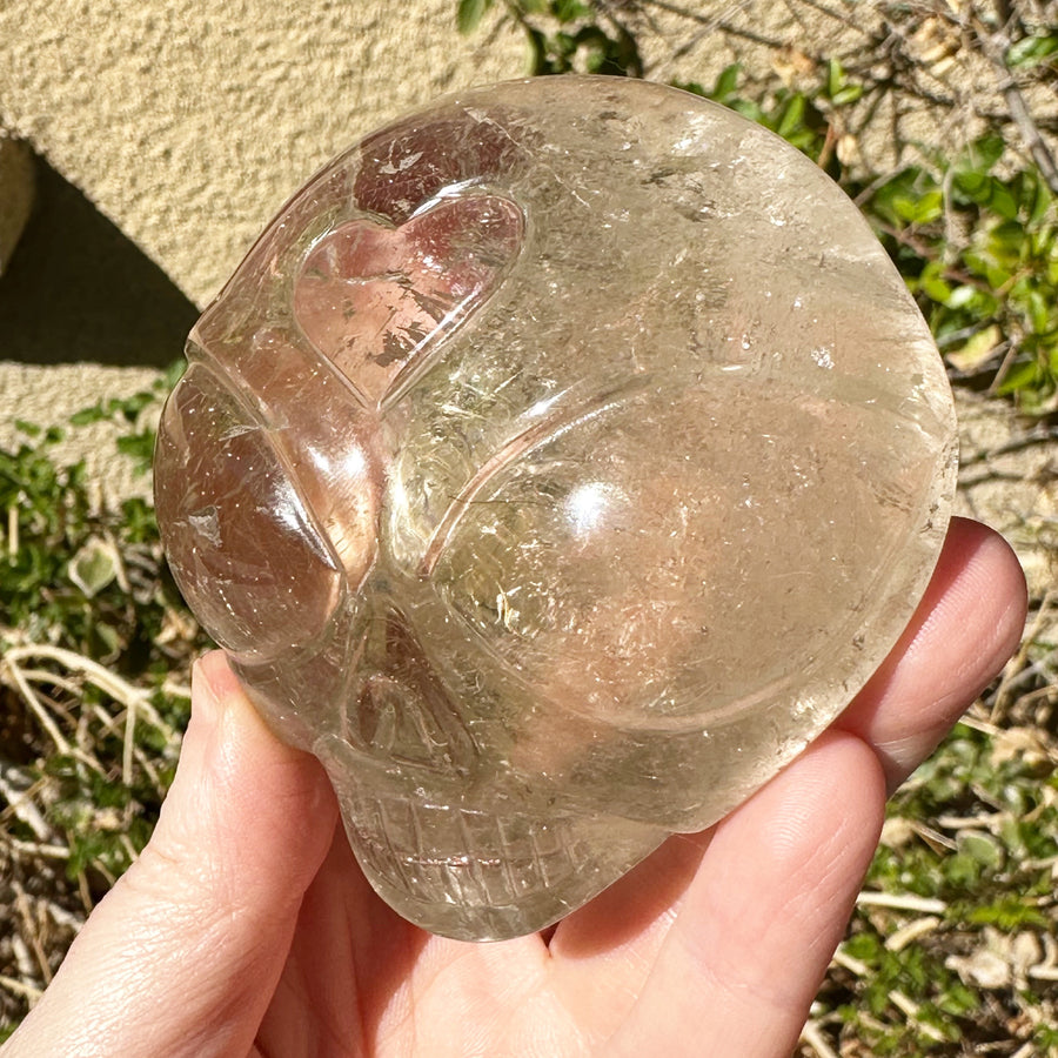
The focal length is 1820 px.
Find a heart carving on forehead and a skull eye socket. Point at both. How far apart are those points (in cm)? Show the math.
Heart carving on forehead: pixel (402, 287), depth: about 17.2 cm
Skull eye socket: pixel (238, 526), depth: about 17.5 cm
Offset in the image plane: about 2.8 cm
Depth offset = 17.5 - 17.2 = 0.3 cm
Straight-line distance = sqrt(offset in the image plane^2 + depth offset^2) = sqrt(2.8^2 + 0.3^2) = 2.8 cm
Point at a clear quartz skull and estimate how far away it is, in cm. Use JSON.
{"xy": [556, 483], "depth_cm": 16.4}
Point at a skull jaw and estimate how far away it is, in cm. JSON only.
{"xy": [476, 854], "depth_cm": 18.5}
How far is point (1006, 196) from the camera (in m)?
0.236
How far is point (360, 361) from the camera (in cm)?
17.1
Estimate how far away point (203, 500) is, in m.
0.177
